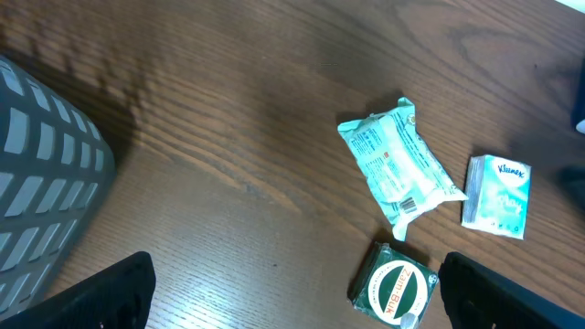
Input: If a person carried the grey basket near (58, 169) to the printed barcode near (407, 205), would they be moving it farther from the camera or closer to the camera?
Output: Farther
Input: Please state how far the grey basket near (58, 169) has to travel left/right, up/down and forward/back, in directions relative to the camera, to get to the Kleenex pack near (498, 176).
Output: Right: 34.4 cm, down: 0.9 cm and forward: 10.8 cm
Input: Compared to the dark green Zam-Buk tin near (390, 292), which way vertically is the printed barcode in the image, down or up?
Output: Up
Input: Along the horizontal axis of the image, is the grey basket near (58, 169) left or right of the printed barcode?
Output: Left
